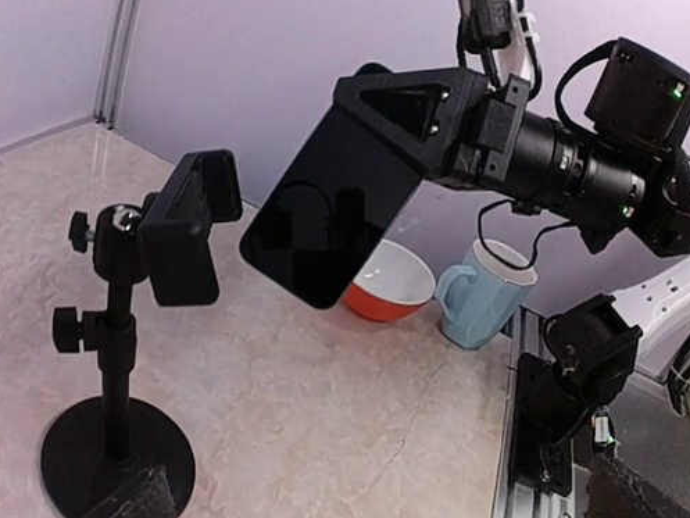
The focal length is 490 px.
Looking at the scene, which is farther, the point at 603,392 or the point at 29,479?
the point at 603,392

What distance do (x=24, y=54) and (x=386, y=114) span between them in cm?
56.0

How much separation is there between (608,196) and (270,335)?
0.327m

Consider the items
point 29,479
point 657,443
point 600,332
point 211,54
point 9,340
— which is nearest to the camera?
point 29,479

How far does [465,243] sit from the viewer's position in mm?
662

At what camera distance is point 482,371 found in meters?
0.531

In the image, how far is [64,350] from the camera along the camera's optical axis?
21.6 centimetres

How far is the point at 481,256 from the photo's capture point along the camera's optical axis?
20.28 inches

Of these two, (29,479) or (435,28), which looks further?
(435,28)

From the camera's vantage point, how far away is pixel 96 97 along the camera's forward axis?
723mm

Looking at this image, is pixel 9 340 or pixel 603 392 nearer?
pixel 9 340

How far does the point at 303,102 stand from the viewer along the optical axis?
0.649 m

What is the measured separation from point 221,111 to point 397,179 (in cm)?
49.6

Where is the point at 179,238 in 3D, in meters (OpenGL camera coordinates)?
(-0.057, 0.007, -0.164)

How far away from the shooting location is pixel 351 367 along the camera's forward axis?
0.471 m

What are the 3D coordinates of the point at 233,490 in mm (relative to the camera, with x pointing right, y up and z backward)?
(-82, -168, -324)

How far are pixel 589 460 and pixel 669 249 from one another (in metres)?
0.300

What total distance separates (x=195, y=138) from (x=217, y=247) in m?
0.268

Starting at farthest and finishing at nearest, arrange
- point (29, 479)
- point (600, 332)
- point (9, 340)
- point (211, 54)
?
point (211, 54) → point (600, 332) → point (9, 340) → point (29, 479)

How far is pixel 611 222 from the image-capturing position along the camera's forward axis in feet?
0.928

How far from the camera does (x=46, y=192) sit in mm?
515

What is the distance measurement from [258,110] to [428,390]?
449 millimetres

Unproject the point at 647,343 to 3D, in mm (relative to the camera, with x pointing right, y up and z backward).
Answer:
(281, -80, -393)
